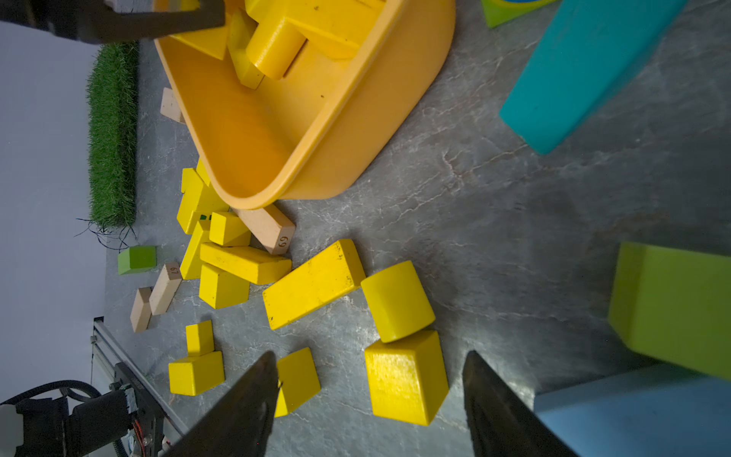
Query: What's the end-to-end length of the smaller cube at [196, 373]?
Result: 57 millimetres
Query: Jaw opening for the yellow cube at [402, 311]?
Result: 29 millimetres
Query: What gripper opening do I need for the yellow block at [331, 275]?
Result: 29 millimetres
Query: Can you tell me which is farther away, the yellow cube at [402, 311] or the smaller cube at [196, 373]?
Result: The smaller cube
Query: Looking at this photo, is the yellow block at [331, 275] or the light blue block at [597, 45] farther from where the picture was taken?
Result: The yellow block
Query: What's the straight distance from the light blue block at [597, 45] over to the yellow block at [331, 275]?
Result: 152 millimetres
